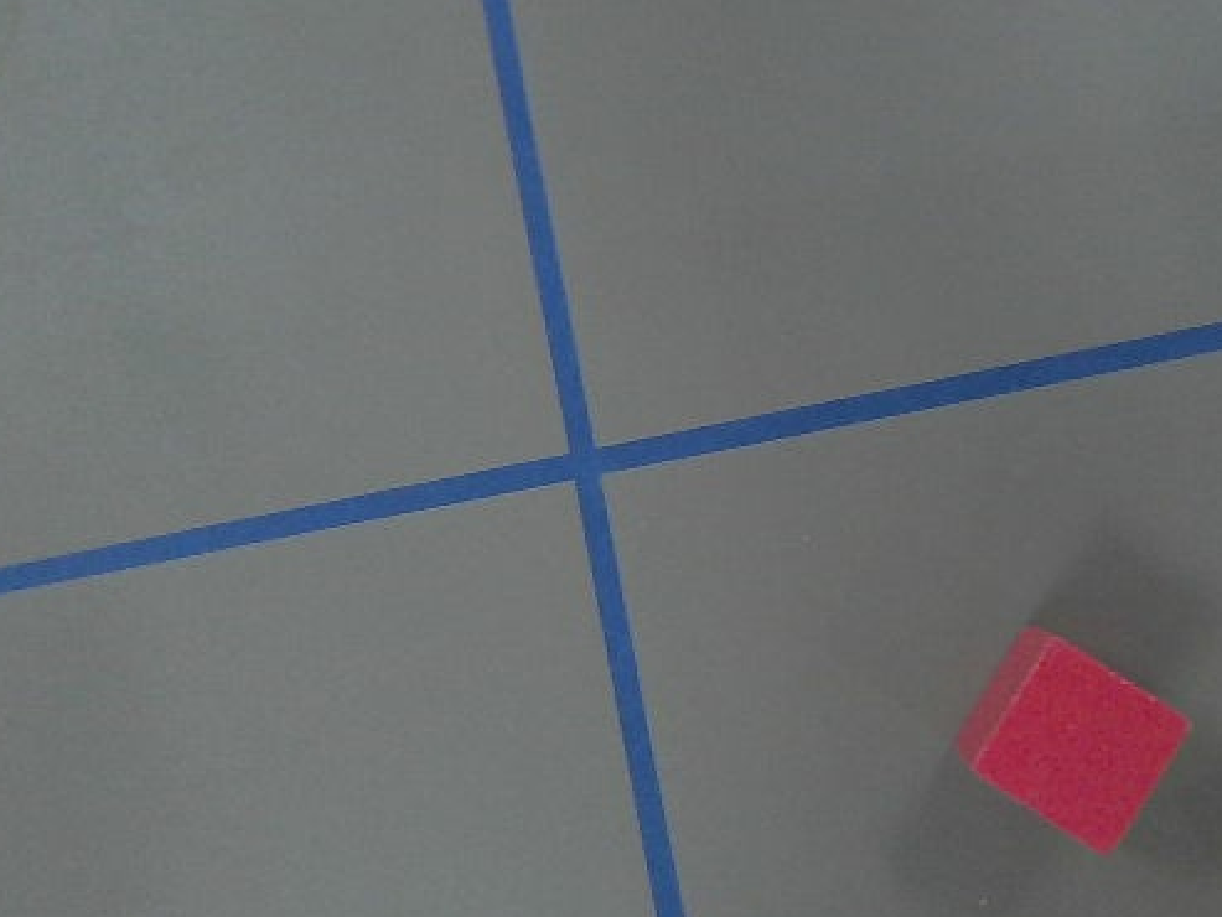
1. If the fingers spread to 3.4 centimeters, is the red block @ (1064, 732) too wide for them? (yes/no)
yes
2. To sit in the horizontal centre of the image, should the red block @ (1064, 732) move right or left?
left
